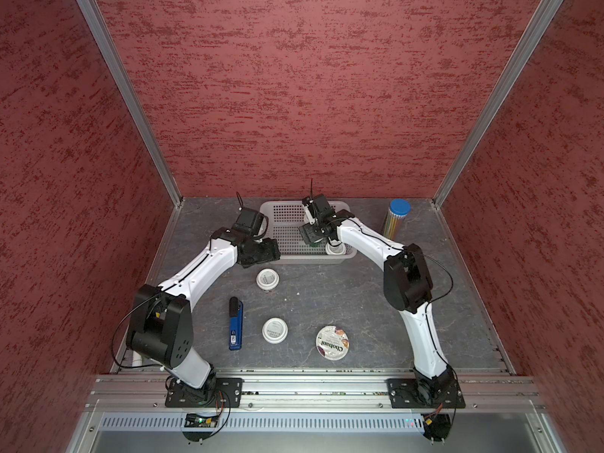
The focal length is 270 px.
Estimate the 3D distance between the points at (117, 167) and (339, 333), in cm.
85.2
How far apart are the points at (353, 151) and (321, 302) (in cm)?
59.0
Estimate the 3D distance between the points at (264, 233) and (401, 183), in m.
0.734
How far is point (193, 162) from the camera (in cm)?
112.5
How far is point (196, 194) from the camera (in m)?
1.268
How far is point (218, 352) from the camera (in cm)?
82.4
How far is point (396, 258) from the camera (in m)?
0.582
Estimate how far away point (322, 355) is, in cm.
77.0
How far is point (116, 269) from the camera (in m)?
0.852
